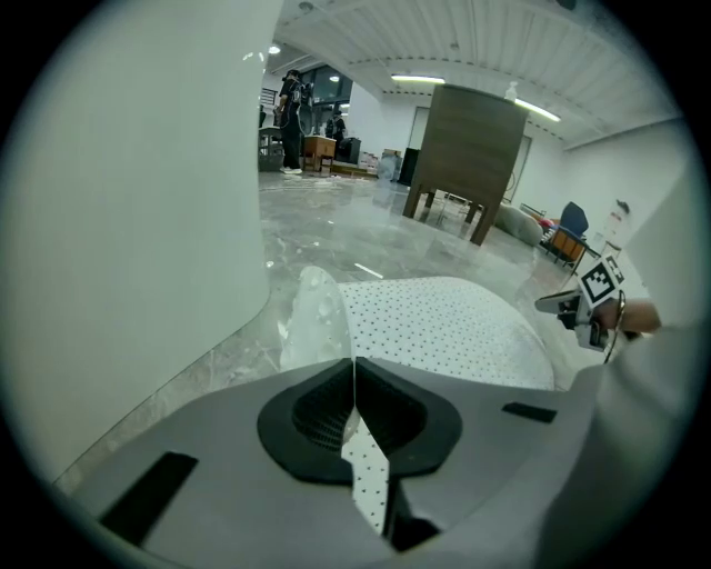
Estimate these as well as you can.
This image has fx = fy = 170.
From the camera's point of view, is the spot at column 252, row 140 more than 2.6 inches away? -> yep
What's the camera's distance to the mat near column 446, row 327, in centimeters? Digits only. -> 27.0
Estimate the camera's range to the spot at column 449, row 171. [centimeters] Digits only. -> 66.7
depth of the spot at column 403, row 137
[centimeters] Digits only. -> 401.0
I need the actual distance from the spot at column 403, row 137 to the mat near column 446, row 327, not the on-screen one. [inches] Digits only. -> 232.4
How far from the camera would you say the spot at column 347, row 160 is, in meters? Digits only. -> 4.547
